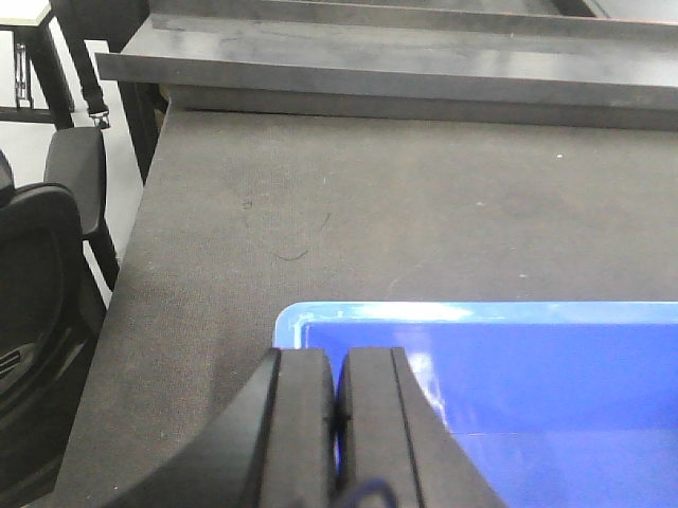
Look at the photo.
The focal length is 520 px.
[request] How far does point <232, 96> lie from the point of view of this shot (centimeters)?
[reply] 76.5 centimeters.
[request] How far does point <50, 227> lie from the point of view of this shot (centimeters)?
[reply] 48.4 centimeters.
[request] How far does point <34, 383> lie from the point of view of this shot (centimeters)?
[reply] 63.9 centimeters.
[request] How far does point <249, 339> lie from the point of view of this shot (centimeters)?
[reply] 51.5 centimeters.
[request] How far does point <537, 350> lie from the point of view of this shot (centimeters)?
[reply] 35.8 centimeters.
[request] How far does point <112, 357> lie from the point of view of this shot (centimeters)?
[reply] 49.1 centimeters.
